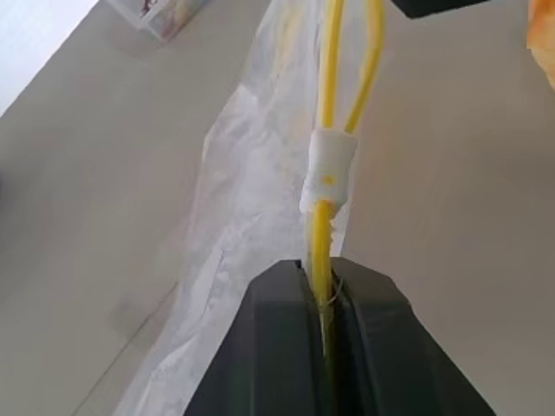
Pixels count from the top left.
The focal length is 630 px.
Operator: What's the range from the camera to the surface at (111, 322)?
Robot: 29.0 centimeters.
Operator: What's the range from the camera to the surface at (182, 30)?
Robot: 45.2 centimeters.
Operator: What's the range from the camera to the surface at (368, 293)?
Robot: 8.0 centimeters.
Operator: What's the range from the camera to the surface at (148, 40)?
Robot: 47.7 centimeters.
